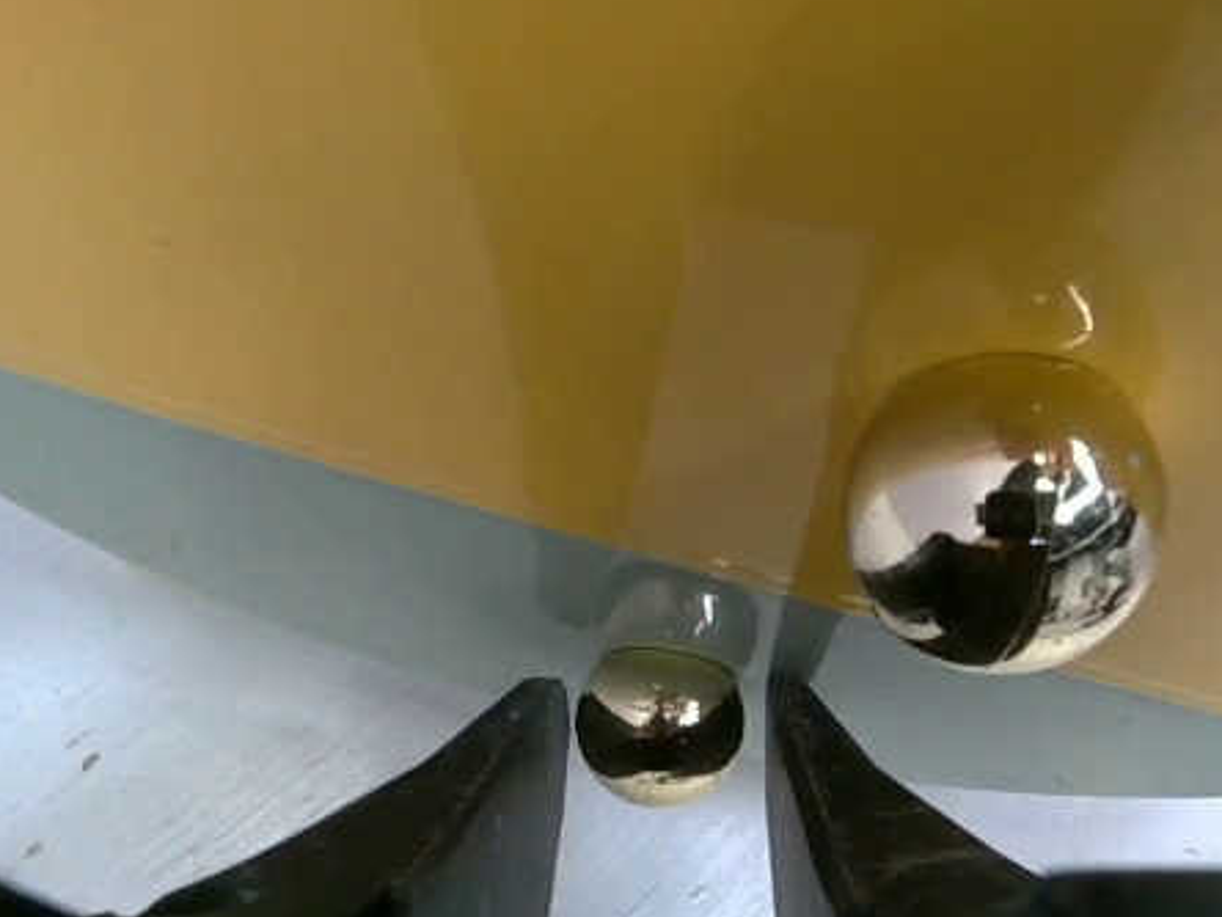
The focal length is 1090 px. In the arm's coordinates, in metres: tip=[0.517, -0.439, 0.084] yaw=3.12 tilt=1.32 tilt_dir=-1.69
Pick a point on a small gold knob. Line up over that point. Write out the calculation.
Small gold knob: pixel (659, 722)
Where the gripper would land: (661, 704)
Offset right in the picture ≈ -0.004 m
Offset up in the picture ≈ -0.005 m
Picture right, in the arm's axes = (cos(yaw), sin(yaw)) = (cos(3.12), sin(3.12)) = (-1.000, 0.022)
Picture up, in the arm's axes = (-sin(yaw), cos(yaw)) = (-0.022, -1.000)
Move = offset right × picture right + offset up × picture up = -0.004 × (-1.000, 0.022) + (-0.005) × (-0.022, -1.000) = (0.004, 0.005) m
Goal = tip + move = (0.517, -0.439) + (0.004, 0.005) = (0.521, -0.434) m
Length of the move = √(0.004² + 0.005²) = 0.006 m
Lined up before the move (within 0.02 m)? 0.006 < 0.02, so yes
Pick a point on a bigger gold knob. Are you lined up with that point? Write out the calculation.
Bigger gold knob: pixel (1003, 508)
Where the gripper would land: (661, 704)
Offset right in the picture ≈ 0.000 m
Offset up in the picture ≈ -0.010 m, after correcting for the viewing angle (in raw pixels, the point is above the landing spot)
Picture right, in the arm's axes = (cos(yaw), sin(yaw)) = (cos(3.12), sin(3.12)) = (-1.000, 0.022)
Picture up, in the arm's axes = (-sin(yaw), cos(yaw)) = (-0.022, -1.000)
Move = offset right × picture right + offset up × picture up = 0.000 × (-1.000, 0.022) + (-0.010) × (-0.022, -1.000) = (0.000, 0.010) m
Goal = tip + move = (0.517, -0.439) + (0.000, 0.010) = (0.517, -0.429) m
Length of the move = √(0.000² + 0.010²) = 0.010 m
Lined up (within 0.02 m)? 0.010 < 0.02, so yes
